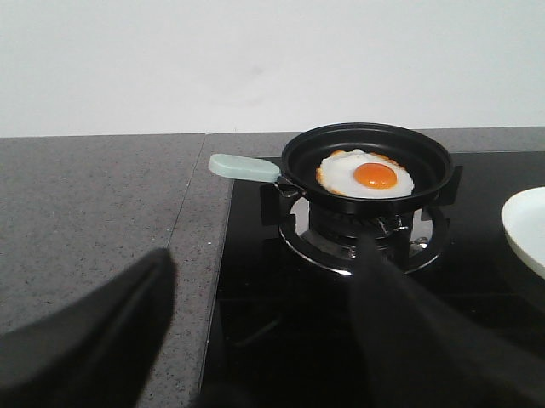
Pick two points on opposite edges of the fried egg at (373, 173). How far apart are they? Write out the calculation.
Real size ≈ 9.2 cm
Edge pixels: (316, 170), (409, 176)
Size in the image = √((409 − 316)² + (176 − 170)²) = 93 px
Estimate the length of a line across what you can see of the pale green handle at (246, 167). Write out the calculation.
Real size ≈ 6.3 cm
Edge pixels: (209, 163), (280, 172)
Size in the image = √((280 − 209)² + (172 − 163)²) = 72 px
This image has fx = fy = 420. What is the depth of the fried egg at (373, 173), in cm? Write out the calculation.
Depth = focal length × real size ÷ size in the image = 420 × 9.2 ÷ 93 = 41.5 cm
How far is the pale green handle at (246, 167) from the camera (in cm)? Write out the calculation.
Depth = focal length × real size ÷ size in the image = 420 × 6.3 ÷ 72 = 36.8 cm
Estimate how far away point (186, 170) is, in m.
0.597
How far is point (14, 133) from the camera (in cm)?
70.6
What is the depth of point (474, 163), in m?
0.591
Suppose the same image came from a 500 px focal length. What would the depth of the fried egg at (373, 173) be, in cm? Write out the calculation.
Depth = focal length × real size ÷ size in the image = 500 × 9.2 ÷ 93 = 49.5 cm
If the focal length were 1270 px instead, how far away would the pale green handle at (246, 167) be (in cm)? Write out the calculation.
Depth = focal length × real size ÷ size in the image = 1270 × 6.3 ÷ 72 = 111.1 cm
